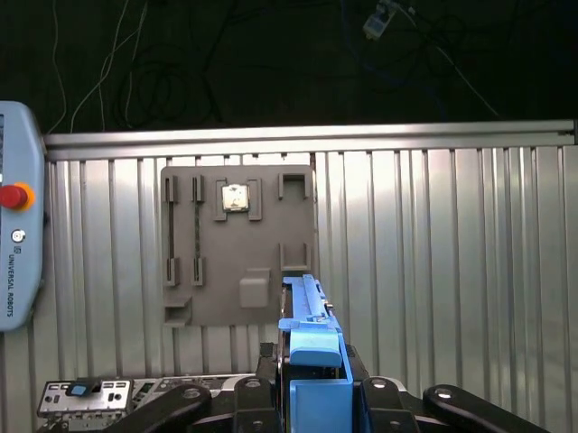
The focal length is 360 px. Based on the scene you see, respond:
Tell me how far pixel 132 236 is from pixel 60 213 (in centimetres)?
10.3

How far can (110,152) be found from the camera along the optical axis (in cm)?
48.6

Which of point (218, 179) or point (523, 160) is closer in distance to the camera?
point (218, 179)

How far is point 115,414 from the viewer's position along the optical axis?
36.3cm

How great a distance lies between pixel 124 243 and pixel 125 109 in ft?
3.257

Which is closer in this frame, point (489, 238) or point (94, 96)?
point (489, 238)

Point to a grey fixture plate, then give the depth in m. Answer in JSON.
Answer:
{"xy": [237, 244], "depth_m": 0.482}

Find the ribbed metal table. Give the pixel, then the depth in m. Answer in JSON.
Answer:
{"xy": [433, 271], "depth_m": 0.503}

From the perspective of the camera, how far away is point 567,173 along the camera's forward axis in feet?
1.682

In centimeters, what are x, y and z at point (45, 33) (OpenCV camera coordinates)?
(-88.2, -69.2, 129.2)

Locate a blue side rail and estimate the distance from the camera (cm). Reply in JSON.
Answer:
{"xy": [316, 346], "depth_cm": 12.6}

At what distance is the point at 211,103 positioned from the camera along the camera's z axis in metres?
1.306

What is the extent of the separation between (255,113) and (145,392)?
1069 mm

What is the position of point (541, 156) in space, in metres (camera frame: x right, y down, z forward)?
(0.366, -0.096, 0.510)

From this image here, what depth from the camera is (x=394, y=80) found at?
133.9 centimetres

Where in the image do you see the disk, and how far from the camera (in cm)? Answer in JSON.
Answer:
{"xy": [306, 308], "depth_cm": 17.5}

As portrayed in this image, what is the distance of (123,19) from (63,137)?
1073mm

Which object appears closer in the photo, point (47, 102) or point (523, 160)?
point (523, 160)

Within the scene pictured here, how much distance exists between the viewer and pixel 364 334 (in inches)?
19.60

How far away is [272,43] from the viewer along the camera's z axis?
4.311 feet

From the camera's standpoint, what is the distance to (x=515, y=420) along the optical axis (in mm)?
94
